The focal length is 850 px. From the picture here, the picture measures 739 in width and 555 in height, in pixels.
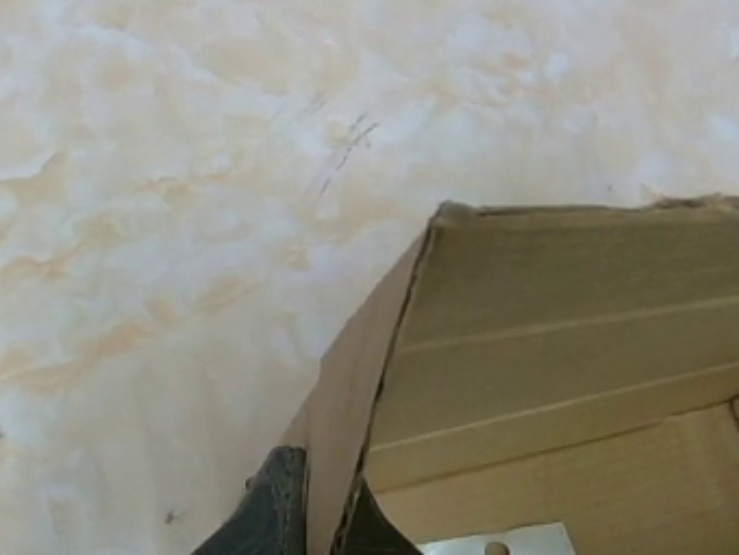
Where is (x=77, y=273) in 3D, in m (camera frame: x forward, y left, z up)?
(0.253, 0.089, 0.001)

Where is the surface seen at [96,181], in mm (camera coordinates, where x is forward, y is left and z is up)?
(265, 86, 30)

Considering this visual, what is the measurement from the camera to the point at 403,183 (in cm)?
29.5

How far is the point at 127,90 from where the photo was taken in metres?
0.28

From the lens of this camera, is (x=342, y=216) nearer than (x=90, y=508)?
No

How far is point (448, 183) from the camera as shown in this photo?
0.983 feet

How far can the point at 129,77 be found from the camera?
0.28 metres

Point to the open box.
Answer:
(646, 347)

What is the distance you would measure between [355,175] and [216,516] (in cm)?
12.2

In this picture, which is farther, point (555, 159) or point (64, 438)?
point (555, 159)

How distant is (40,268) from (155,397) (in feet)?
0.17

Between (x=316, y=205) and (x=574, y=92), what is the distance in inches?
4.44

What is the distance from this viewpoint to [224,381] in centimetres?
25.4

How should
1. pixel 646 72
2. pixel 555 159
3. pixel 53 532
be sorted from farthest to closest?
pixel 646 72, pixel 555 159, pixel 53 532

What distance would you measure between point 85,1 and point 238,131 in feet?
0.22

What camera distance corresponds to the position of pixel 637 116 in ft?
1.09

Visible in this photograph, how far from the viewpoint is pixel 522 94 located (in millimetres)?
321

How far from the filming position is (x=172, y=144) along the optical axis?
0.28 metres
